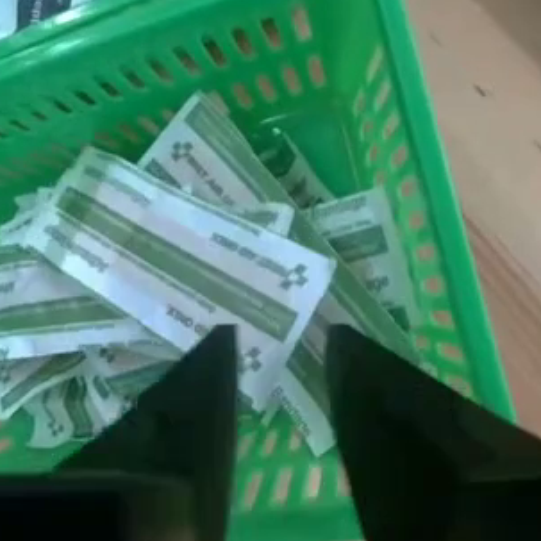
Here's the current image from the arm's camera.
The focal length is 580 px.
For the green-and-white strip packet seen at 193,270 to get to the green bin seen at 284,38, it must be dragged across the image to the right.
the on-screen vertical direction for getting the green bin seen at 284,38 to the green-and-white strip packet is down
